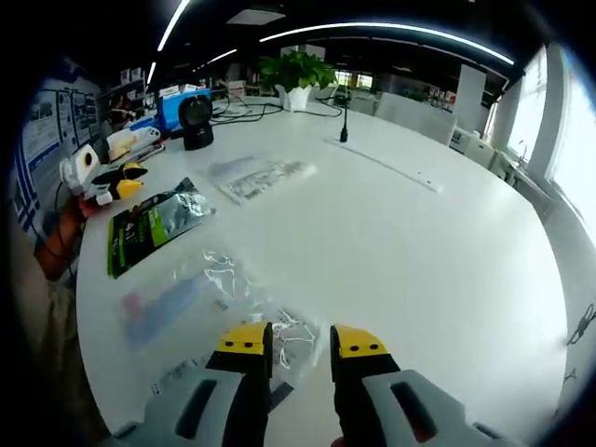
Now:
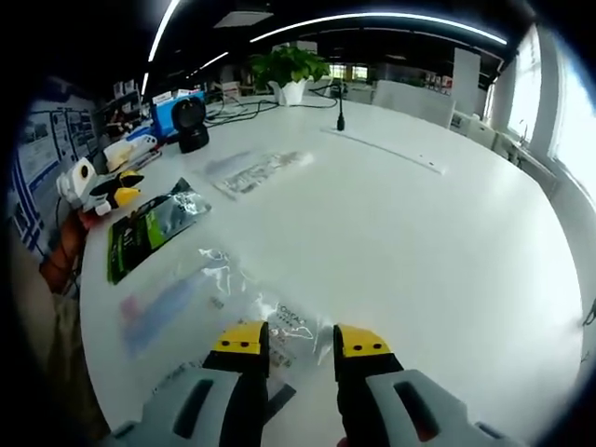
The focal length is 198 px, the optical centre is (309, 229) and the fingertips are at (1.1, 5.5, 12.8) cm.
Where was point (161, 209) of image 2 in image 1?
[165, 207]
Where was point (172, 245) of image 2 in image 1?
[176, 244]
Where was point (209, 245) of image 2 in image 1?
[213, 247]
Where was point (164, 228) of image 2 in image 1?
[168, 227]
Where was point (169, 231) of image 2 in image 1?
[172, 230]
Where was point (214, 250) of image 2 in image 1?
[218, 254]
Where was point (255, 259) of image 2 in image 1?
[258, 263]
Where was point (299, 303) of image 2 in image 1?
[299, 308]
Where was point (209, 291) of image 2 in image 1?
[214, 293]
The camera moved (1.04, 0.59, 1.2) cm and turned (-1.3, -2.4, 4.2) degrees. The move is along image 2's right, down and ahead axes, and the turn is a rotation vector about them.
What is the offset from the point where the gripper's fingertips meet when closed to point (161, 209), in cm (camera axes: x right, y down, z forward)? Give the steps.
In image 1: (165, 207)
Lens distortion: too large to triangulate
Depth ≈ 20.8 cm
Right of the camera ≈ -19.6 cm
Down from the camera ≈ -2.7 cm
Offset = (right, down, depth) - fingertips = (-19.6, -2.7, 20.8) - (1.1, 5.5, 12.8) = (-20.7, -8.2, 8.0) cm
Would closing now pinch that exact spot? no
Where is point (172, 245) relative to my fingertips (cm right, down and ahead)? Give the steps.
In image 1: (176, 244)
Lens distortion: too large to triangulate
Depth ≈ 17.9 cm
Right of the camera ≈ -15.0 cm
Down from the camera ≈ 1.7 cm
Offset = (right, down, depth) - fingertips = (-15.0, 1.7, 17.9) - (1.1, 5.5, 12.8) = (-16.1, -3.8, 5.1) cm
Would closing now pinch that exact spot? no
